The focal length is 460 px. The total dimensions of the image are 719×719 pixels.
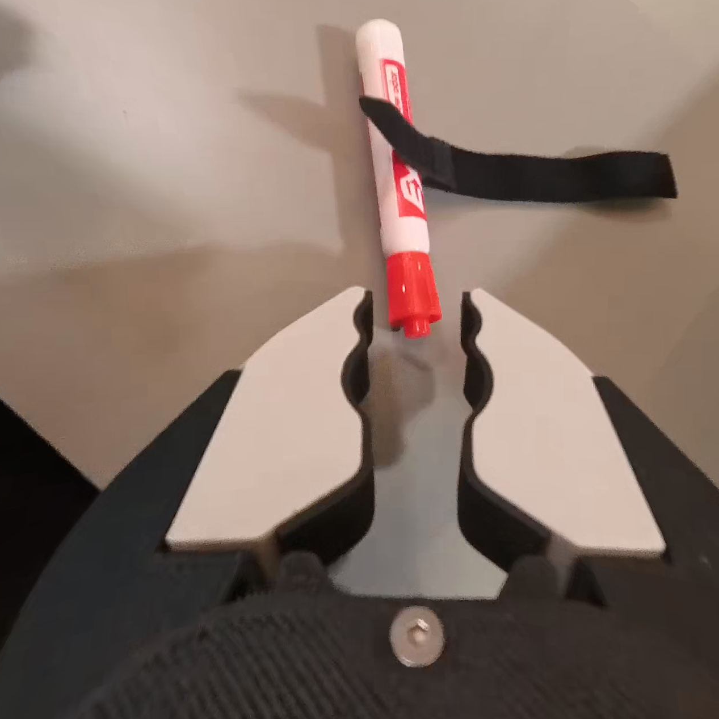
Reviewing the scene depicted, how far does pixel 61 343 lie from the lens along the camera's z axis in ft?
0.496

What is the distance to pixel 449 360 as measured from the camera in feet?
0.536

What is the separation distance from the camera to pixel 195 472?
79mm

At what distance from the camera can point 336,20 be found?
0.595 ft

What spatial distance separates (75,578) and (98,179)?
13.8cm

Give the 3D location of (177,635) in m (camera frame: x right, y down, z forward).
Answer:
(-0.019, 0.030, 0.056)

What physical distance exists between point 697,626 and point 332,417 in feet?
0.198

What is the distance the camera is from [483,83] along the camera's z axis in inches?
7.28

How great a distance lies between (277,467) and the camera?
7.9cm

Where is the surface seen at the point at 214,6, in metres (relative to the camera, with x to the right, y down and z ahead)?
(-0.055, -0.139, 0.176)

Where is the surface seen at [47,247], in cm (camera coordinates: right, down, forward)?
(-9.5, -3.7, 15.5)

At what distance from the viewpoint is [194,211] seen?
0.162 meters

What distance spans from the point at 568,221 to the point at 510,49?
8.6 cm

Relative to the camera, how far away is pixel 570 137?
0.608 feet

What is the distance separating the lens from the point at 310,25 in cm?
18.0
